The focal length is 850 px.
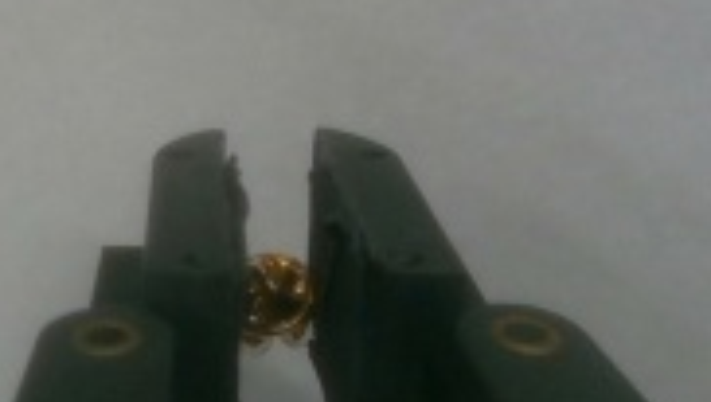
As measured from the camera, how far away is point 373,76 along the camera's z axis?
154 millimetres

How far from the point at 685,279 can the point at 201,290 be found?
99 millimetres

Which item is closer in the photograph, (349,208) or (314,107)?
(349,208)

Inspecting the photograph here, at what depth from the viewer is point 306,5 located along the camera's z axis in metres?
0.158

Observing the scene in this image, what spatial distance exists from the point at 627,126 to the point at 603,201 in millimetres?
15

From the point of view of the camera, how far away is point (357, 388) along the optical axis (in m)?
0.077

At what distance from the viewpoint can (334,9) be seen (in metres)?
0.158

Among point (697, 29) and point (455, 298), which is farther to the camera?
point (697, 29)

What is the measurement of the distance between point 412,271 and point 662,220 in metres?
0.088

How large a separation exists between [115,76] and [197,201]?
75mm

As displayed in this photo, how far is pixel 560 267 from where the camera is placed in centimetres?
14.5

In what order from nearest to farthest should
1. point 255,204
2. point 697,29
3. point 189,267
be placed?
point 189,267 → point 255,204 → point 697,29

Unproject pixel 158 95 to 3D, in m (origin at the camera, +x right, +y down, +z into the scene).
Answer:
(-0.035, -0.019, 0.148)

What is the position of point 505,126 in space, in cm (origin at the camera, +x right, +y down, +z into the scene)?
(2.5, -1.3, 15.3)

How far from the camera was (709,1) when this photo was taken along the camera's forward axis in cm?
16.6

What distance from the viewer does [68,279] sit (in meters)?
0.135

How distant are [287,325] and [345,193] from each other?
0.015m

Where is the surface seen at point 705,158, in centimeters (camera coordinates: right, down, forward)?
(5.7, -0.8, 15.5)

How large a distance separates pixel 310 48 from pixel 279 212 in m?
0.034

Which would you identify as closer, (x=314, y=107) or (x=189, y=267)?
(x=189, y=267)

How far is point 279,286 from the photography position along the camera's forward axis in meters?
0.088

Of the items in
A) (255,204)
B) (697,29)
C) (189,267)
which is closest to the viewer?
(189,267)

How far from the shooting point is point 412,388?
7.6 cm
